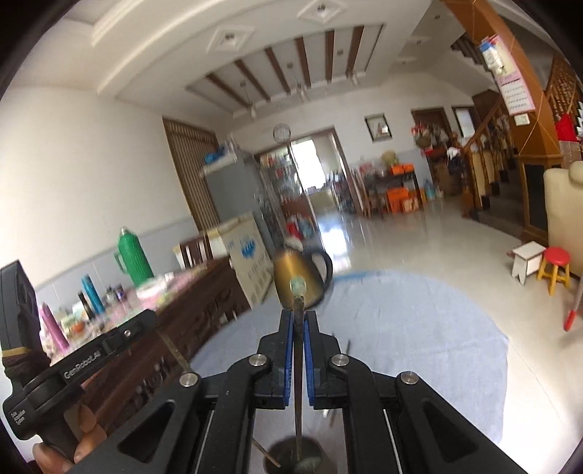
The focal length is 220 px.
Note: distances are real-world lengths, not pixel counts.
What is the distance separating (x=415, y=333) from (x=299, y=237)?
3907mm

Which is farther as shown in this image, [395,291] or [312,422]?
[395,291]

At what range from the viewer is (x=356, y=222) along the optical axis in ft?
13.680

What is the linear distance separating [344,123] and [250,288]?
12.758ft

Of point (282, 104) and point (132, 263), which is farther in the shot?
point (282, 104)

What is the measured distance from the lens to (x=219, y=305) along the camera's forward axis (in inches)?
36.50

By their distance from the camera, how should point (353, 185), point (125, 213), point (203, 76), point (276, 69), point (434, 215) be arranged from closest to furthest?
1. point (125, 213)
2. point (203, 76)
3. point (276, 69)
4. point (434, 215)
5. point (353, 185)

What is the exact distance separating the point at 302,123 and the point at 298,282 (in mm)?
4455

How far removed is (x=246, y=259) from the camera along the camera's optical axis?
2231 millimetres

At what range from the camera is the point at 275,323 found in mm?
731

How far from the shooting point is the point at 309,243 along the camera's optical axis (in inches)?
154.37

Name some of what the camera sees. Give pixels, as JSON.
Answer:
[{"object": "thin dark chopstick", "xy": [299, 401]}, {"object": "slanted stick", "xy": [267, 454]}]

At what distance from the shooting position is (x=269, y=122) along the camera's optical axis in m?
4.150

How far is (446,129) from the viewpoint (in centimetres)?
361.0

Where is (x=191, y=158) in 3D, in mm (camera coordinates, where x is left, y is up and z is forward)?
(1473, 1409, 2723)

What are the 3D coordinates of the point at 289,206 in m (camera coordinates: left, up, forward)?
(0.123, 1.057, 4.653)

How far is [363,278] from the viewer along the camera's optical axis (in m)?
0.814

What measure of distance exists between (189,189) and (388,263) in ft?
8.298
